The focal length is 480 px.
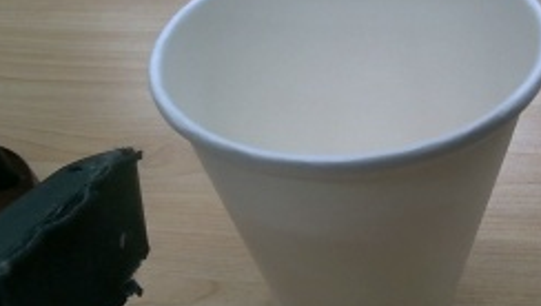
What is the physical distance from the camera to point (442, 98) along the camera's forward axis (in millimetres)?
121

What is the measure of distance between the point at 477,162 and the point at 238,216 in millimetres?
46

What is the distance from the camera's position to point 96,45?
29.9cm

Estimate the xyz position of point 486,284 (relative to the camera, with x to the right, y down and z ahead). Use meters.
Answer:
(0.067, 0.041, 0.142)

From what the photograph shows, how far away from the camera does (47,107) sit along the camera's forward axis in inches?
10.09

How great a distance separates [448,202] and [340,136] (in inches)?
2.48

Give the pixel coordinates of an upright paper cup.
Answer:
[355,149]

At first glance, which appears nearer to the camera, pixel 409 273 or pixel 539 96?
pixel 409 273

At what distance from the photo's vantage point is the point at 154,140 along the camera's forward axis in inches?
8.75

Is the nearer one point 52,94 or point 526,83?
point 526,83

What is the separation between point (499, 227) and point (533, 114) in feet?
0.218

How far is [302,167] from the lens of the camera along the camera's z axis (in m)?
0.068

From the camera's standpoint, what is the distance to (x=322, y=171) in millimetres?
68

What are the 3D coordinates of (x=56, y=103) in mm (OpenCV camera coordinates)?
(-106, -25, 258)

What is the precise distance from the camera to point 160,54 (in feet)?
0.301

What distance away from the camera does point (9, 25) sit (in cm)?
33.8

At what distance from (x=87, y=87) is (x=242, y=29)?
173 millimetres

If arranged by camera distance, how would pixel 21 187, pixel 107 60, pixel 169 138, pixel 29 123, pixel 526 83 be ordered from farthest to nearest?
pixel 107 60, pixel 29 123, pixel 169 138, pixel 21 187, pixel 526 83
